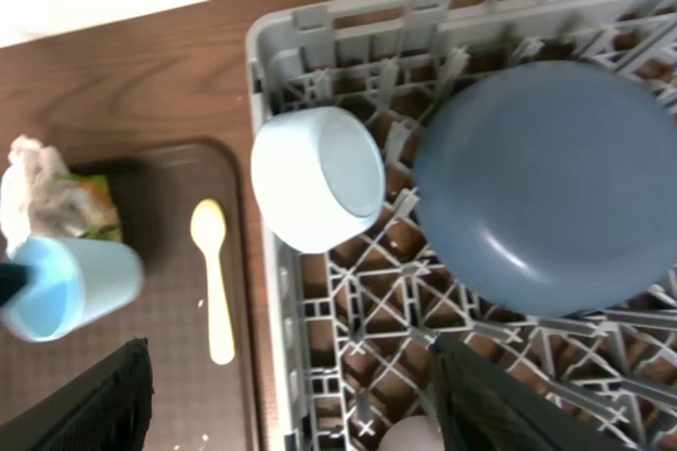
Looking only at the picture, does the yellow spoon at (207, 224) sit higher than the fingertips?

yep

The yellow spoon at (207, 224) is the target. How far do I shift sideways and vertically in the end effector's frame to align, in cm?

7.7 centimetres left, then 9.9 centimetres down

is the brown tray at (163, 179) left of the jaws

yep

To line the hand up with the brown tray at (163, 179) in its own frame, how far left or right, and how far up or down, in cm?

12.9 centimetres left, then 6.5 centimetres down

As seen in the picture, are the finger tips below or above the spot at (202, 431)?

above

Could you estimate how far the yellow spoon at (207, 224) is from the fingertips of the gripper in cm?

32.2 centimetres

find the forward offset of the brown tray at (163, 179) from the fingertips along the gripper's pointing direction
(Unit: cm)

33.7 centimetres

